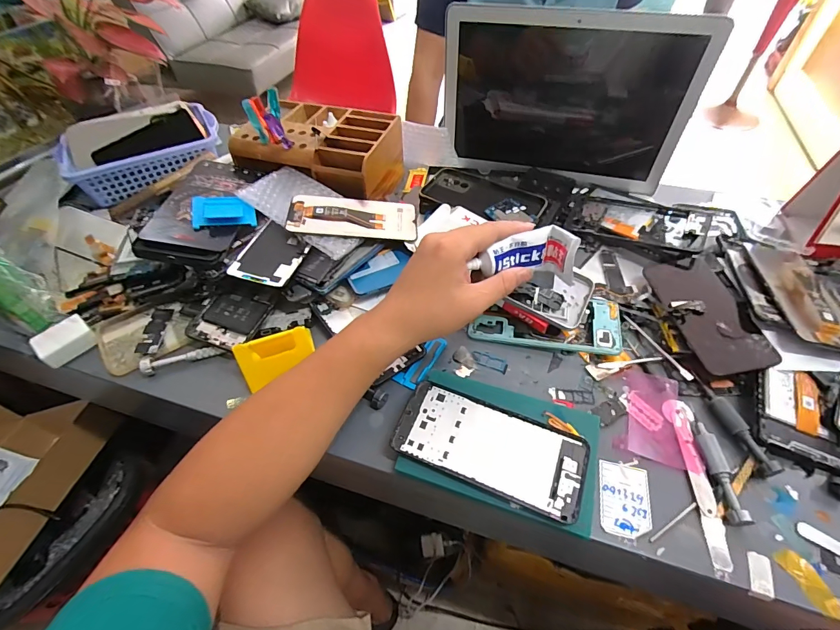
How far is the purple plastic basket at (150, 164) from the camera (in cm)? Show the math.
Edges: (67, 181), (201, 105)
Physical span: about 24.6 cm
Span in pixels = sqrt((201 - 67)^2 + (181 - 105)^2) = 154 px
Focal length: about 400 px
Distance = focal length * physical span / span in pixels = 400 * 24.6 / 154 = 63.9 cm
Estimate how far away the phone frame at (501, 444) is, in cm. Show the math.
Edges: (405, 409), (583, 483)
Physical span: about 16.9 cm
Span in pixels = sqrt((583 - 405)^2 + (483 - 409)^2) = 193 px
Distance = focal length * physical span / span in pixels = 400 * 16.9 / 193 = 35.0 cm
